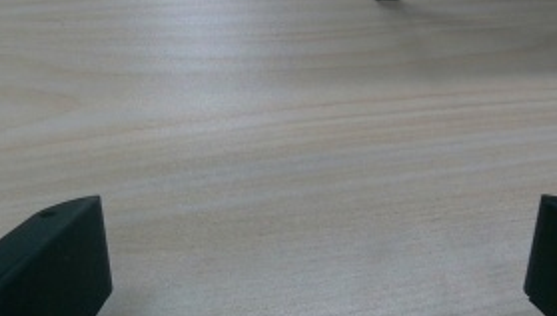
farther object (the point at (x=214, y=289) | the point at (x=366, y=119)) - the point at (x=366, y=119)
the point at (x=422, y=71) camera range - 0.168 metres
camera range to the point at (x=398, y=217) - 0.124 metres
relative depth the point at (x=128, y=27) wrt the point at (x=466, y=181) - 0.034 metres
the point at (x=292, y=35) camera depth - 0.175 metres
the point at (x=466, y=181) ↔ the point at (x=292, y=35) distance - 0.087 metres
d(the point at (x=366, y=119), the point at (x=128, y=27)) - 0.097 metres
distance between the point at (x=398, y=217) and the point at (x=422, y=71) - 0.070 metres
